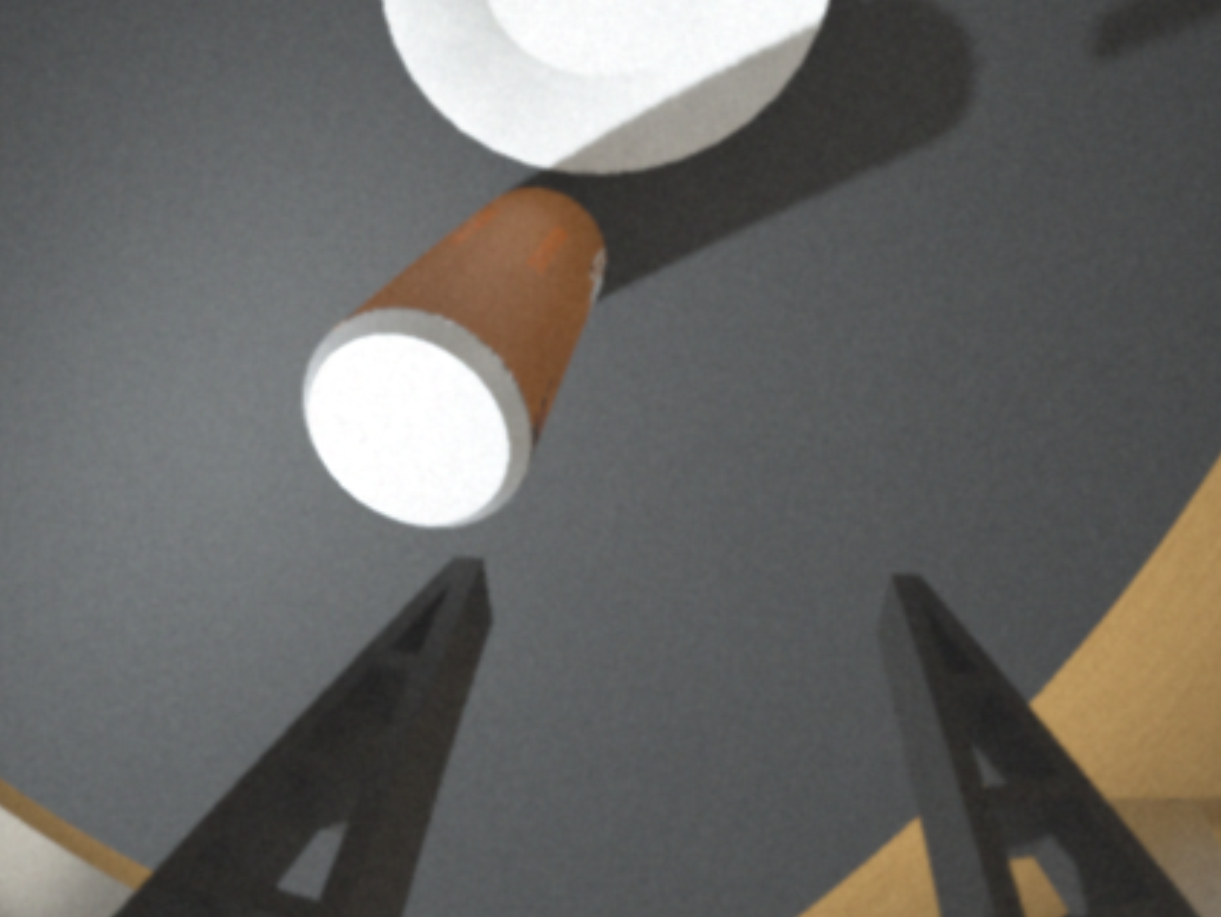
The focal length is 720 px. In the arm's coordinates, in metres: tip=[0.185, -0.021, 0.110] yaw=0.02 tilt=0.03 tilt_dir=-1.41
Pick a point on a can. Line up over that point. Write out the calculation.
Can: pixel (458, 363)
Going straight down, the gripper lands at: (696, 269)
Gap right in the picture ≈ -0.045 m
Gap up in the picture ≈ 0.021 m, after correcting for the viewing angle (in raw pixels, the point is below the landing spot)
Picture right, in the arm's axes = (cos(yaw), sin(yaw)) = (cos(0.02), sin(0.02)) = (1.000, 0.020)
Picture up, in the arm's axes = (-sin(yaw), cos(yaw)) = (-0.020, 1.000)
Move = gap right × picture right + gap up × picture up = -0.045 × (1.000, 0.020) + 0.021 × (-0.020, 1.000) = (-0.045, 0.020) m
Target = tip + move = (0.185, -0.021) + (-0.045, 0.020) = (0.140, -0.001) m
Distance to move = √((-0.045)² + 0.020²) = 0.049 m
Lined up to begin with (within 0.02 m)? 0.049 ≥ 0.02, so no
